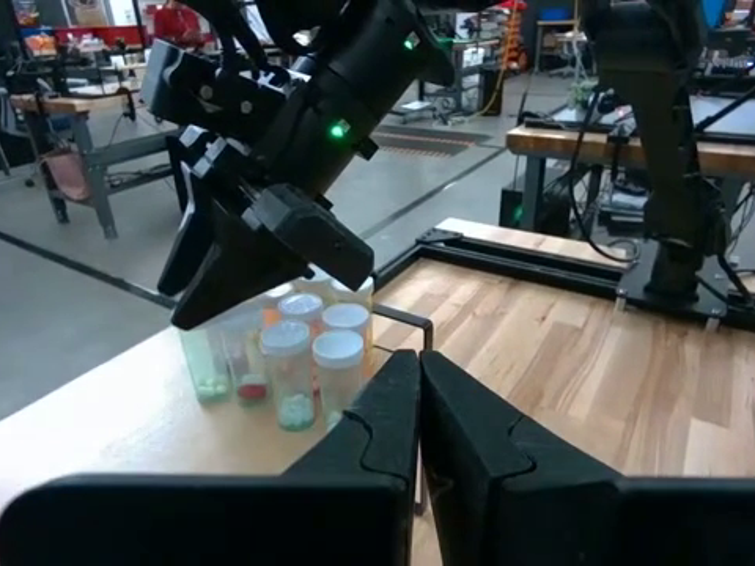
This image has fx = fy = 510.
tool tip to the small bottle at pixel column 287, row 337: 17.3 centimetres.
the white cap at pixel column 338, row 351 ahead of fingertips along the approach axis: 13.4 centimetres.
